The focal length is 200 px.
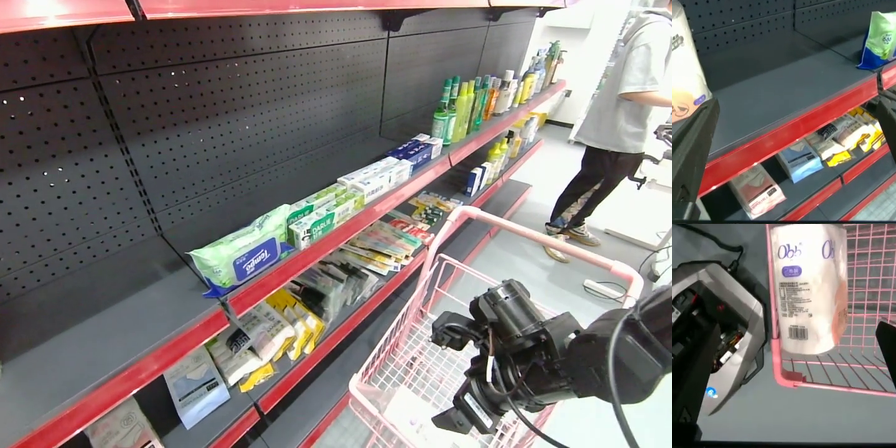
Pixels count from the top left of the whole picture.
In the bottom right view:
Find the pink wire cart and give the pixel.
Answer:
(894,317)

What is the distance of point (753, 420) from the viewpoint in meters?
1.132

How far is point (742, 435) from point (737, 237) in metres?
1.069

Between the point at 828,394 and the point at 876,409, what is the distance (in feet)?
0.818

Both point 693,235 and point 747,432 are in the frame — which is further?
point 747,432

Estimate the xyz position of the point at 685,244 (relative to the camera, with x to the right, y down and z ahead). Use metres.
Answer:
(-0.450, -0.419, 0.914)

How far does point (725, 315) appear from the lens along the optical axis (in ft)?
2.664

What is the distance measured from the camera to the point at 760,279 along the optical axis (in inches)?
36.33

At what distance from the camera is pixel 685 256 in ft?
3.065

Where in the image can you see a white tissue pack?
(810,289)

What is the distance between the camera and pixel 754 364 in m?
0.928

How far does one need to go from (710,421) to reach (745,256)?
93.5cm

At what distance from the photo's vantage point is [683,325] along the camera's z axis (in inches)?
33.74

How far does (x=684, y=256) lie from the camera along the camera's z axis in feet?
3.067

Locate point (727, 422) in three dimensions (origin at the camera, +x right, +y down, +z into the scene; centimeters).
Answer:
(-33.2, 50.5, 116.5)

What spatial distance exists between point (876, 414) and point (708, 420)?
3.046ft

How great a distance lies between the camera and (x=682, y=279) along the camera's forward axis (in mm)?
771

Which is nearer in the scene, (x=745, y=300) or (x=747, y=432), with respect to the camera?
(x=745, y=300)
